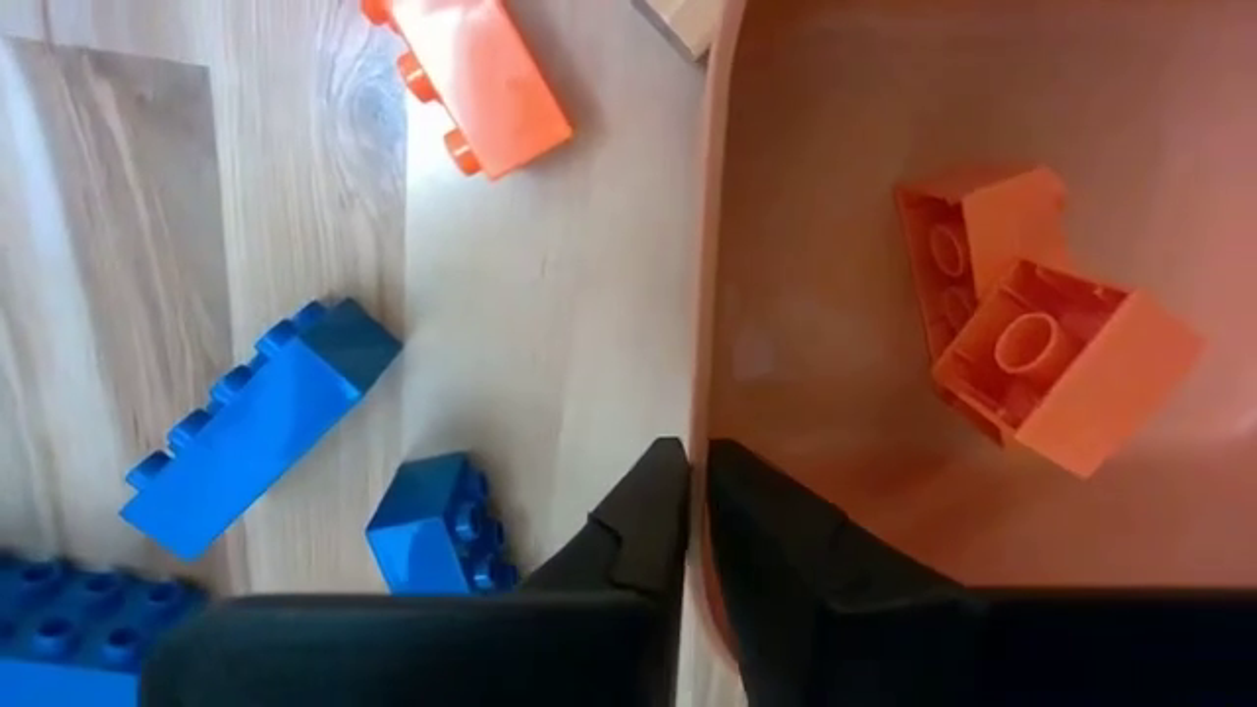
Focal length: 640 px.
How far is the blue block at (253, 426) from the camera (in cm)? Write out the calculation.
Actual size ≈ 7.1 cm
Edges: (147, 533), (366, 314)
Size in the image = √((366 - 147)² + (533 - 314)²) = 310 px
Depth = focal length · actual size / size in the image = 640 · 7.1 / 310 = 14.7 cm
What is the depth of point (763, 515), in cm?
7.6
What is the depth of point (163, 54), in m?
0.14
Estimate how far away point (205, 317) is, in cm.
16.3
